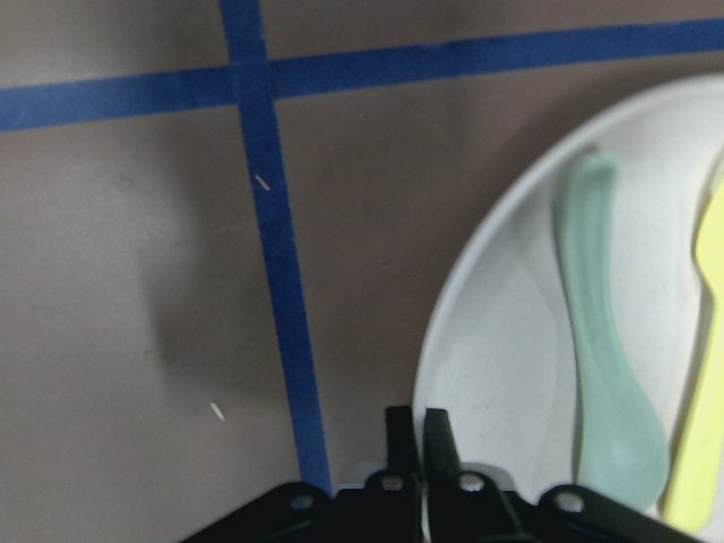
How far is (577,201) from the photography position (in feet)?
0.57

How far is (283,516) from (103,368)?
92 mm

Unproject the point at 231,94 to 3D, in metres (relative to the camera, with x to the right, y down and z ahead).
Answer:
(-0.039, -0.049, 0.146)

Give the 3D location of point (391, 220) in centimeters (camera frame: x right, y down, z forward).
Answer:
(0.6, -1.6, 16.8)

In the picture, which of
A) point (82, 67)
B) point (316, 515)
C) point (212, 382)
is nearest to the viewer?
point (316, 515)

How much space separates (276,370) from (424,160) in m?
0.08

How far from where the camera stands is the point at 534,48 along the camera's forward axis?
0.536ft

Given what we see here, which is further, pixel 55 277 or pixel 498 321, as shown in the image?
pixel 498 321

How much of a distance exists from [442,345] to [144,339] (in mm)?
95

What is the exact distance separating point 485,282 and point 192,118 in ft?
0.34

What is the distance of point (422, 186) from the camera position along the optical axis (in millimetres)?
168

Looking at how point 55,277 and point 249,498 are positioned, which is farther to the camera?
point 249,498

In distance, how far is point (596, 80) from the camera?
0.563 ft

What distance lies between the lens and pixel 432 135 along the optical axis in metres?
0.16

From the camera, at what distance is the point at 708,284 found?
0.628 feet

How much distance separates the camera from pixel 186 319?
0.16 meters

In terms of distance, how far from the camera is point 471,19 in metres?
0.16

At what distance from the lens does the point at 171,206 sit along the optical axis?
151 millimetres

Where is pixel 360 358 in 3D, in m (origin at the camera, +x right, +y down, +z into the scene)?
(-0.004, 0.030, 0.180)

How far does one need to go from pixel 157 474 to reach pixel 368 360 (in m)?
0.08

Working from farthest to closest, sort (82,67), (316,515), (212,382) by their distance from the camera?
(212,382)
(82,67)
(316,515)

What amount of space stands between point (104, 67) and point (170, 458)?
120 millimetres

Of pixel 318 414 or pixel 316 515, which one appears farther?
pixel 318 414
